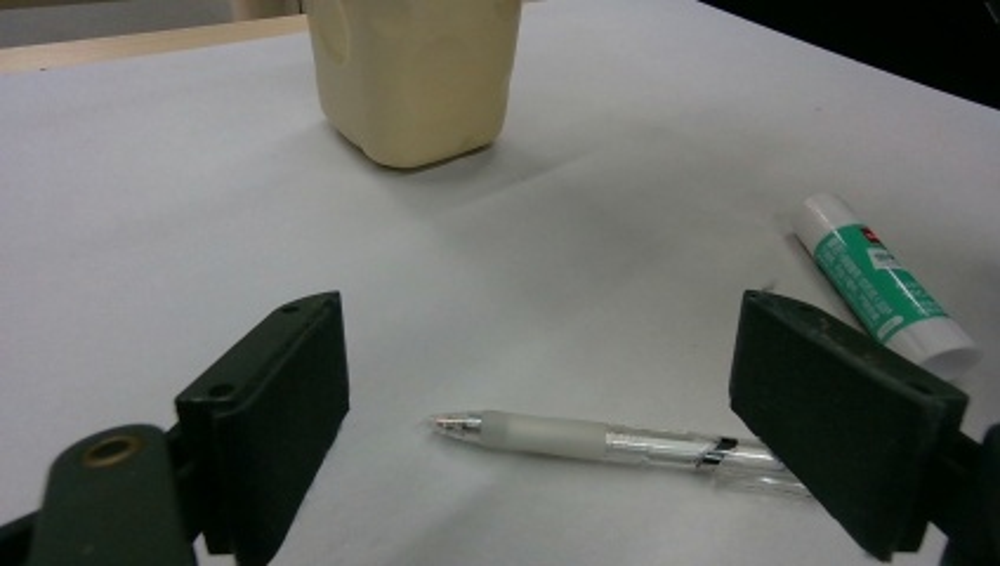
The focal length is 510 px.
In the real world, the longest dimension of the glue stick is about 96 millimeters.
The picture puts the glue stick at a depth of 210 millimeters.
